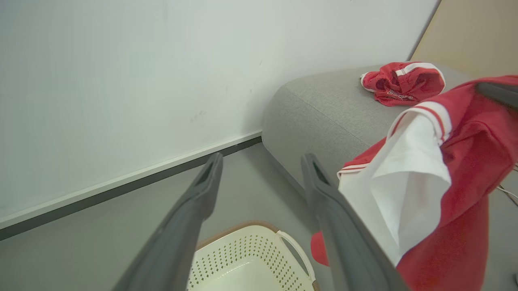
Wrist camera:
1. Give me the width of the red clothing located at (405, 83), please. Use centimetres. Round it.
Approx. 10 centimetres.
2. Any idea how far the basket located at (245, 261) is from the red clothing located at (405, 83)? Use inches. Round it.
Approx. 23 inches.
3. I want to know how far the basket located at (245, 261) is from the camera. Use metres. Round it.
Approx. 0.51 metres.
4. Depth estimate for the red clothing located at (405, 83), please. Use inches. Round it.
Approx. 18 inches.
